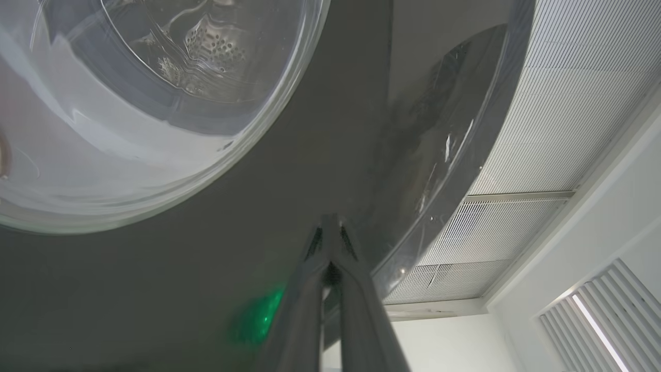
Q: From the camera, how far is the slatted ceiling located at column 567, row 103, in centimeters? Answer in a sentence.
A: Seen from the camera, the slatted ceiling located at column 567, row 103 lies at a depth of 143.8 cm.
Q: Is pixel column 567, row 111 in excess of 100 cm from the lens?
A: Yes
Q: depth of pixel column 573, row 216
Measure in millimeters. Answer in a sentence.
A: Relative to the camera, pixel column 573, row 216 sits at a depth of 1842 mm.
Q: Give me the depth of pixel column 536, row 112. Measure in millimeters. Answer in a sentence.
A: Seen from the camera, pixel column 536, row 112 lies at a depth of 1467 mm.
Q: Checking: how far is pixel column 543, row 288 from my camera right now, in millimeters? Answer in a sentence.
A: Relative to the camera, pixel column 543, row 288 sits at a depth of 2063 mm.
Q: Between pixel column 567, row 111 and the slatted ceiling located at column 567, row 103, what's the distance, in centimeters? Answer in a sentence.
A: The slatted ceiling located at column 567, row 103 lies at a distance from pixel column 567, row 111 of about 5.9 cm.
